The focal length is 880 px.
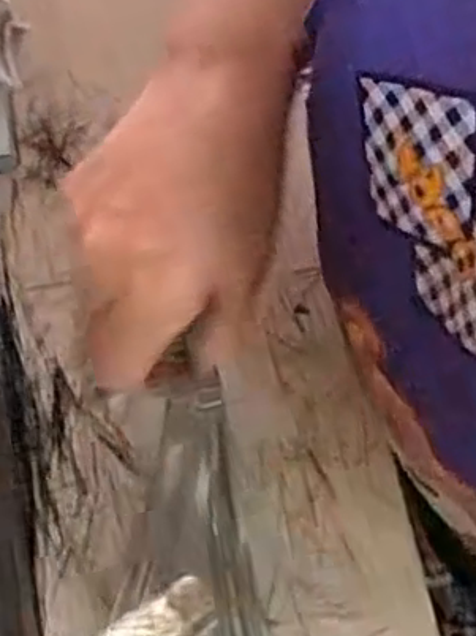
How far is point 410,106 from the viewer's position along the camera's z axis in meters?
0.241

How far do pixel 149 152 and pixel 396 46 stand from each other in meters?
0.096

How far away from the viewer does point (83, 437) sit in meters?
0.393

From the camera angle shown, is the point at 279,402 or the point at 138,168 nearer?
the point at 138,168

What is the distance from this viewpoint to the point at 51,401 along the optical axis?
394 mm

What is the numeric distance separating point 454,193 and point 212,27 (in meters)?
0.110

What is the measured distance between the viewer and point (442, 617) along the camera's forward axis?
434mm

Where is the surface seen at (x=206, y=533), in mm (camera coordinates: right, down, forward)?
(-15, 92, 388)

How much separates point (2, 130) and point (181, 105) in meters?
0.083

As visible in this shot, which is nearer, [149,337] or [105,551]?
[149,337]

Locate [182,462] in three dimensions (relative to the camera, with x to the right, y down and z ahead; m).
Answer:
(-0.025, 0.063, 0.395)

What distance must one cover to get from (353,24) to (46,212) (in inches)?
8.36

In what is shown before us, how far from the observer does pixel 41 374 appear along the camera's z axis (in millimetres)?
395

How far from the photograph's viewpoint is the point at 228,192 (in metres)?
0.290

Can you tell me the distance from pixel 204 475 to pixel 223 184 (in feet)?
0.507

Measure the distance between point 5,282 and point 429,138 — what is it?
232 millimetres

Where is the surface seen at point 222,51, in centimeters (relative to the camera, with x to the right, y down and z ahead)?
(-0.5, -9.1, 29.3)

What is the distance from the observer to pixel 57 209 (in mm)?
415

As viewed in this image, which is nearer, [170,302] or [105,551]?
[170,302]

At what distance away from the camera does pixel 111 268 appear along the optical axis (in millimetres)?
289

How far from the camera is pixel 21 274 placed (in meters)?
0.406
